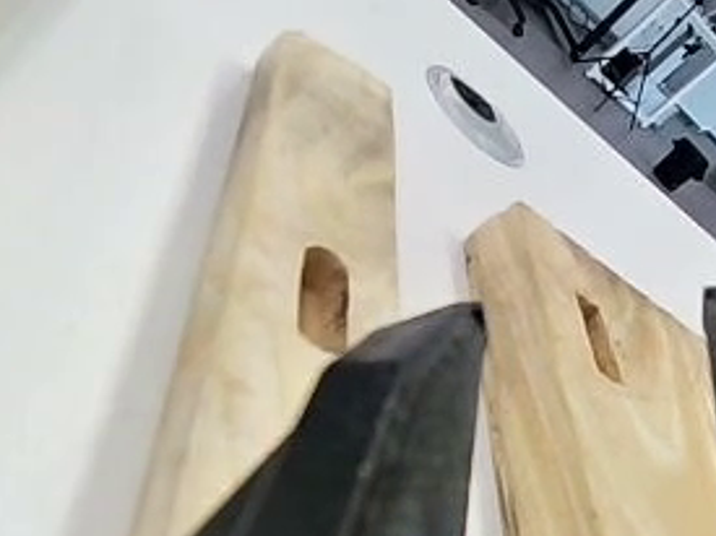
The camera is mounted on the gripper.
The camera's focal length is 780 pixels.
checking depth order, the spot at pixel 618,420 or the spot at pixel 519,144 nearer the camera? spot at pixel 618,420
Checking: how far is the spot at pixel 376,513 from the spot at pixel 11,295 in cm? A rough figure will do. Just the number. 11
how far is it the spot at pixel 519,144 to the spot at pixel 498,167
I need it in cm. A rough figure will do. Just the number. 5
